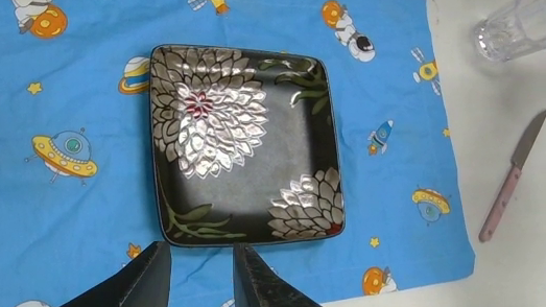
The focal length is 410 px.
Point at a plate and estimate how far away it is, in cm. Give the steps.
Position in the image: (245, 146)
Edge pixels: (238, 49), (253, 242)
Span in the image = √((253 - 238)² + (242 - 49)²) = 194 px
Actual span ≈ 19.3 cm
Distance = focal length · actual span / span in the image = 410 · 19.3 / 194 = 40.8 cm
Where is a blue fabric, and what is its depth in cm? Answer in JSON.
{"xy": [50, 238], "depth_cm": 34.7}
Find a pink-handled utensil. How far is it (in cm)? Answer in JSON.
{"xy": [528, 137], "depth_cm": 54.7}
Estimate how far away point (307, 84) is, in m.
0.43
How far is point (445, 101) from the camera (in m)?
0.51
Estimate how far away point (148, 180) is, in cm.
37.7
